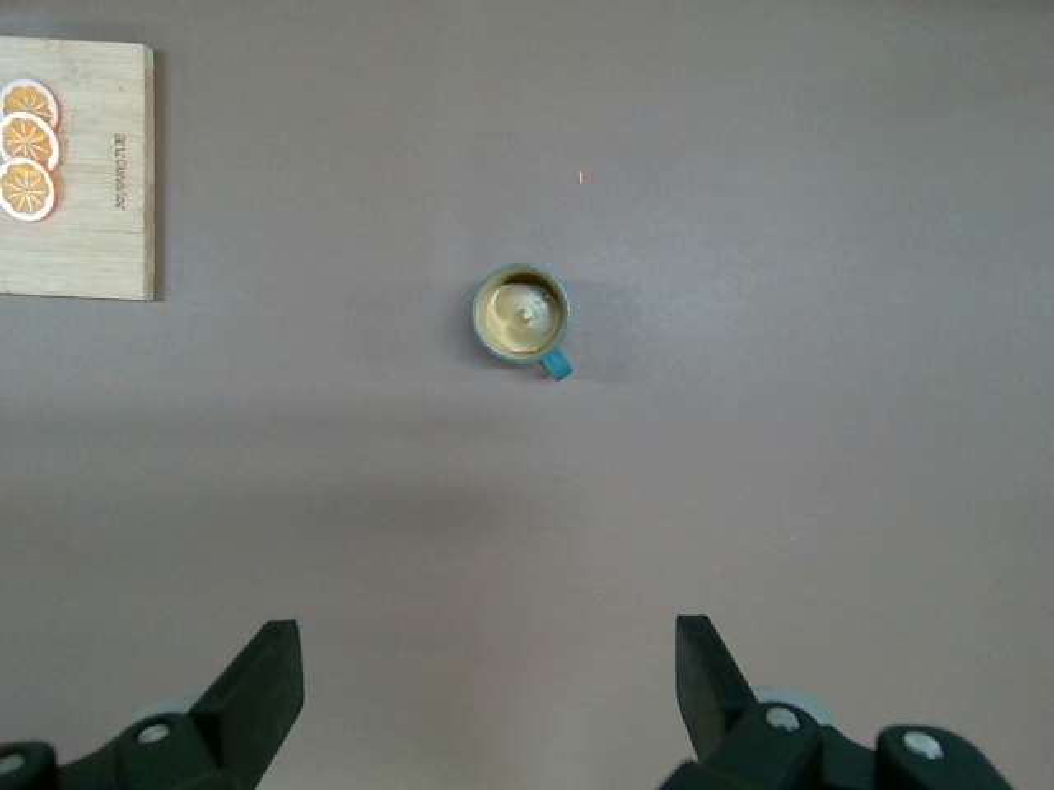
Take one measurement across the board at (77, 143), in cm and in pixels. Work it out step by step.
Actual size ≈ 23.4 cm
Edges: (77, 41), (77, 295)
Size in the image = 295 - 41 = 254 px
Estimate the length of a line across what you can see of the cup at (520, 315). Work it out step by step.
Actual size ≈ 9.2 cm
Edges: (518, 263), (523, 364)
Size in the image = √((523 - 518)² + (364 - 263)²) = 101 px
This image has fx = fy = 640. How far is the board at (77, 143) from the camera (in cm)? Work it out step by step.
Depth = focal length × actual size / size in the image = 640 × 23.4 / 254 = 59.0 cm
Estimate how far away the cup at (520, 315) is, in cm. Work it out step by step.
Depth = focal length × actual size / size in the image = 640 × 9.2 / 101 = 58.3 cm
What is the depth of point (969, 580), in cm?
63.3
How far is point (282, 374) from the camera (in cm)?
62.9
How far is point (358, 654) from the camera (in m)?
0.653
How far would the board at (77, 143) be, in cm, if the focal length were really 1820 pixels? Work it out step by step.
Depth = focal length × actual size / size in the image = 1820 × 23.4 / 254 = 167.7 cm
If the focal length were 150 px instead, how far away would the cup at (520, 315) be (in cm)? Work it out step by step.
Depth = focal length × actual size / size in the image = 150 × 9.2 / 101 = 13.7 cm
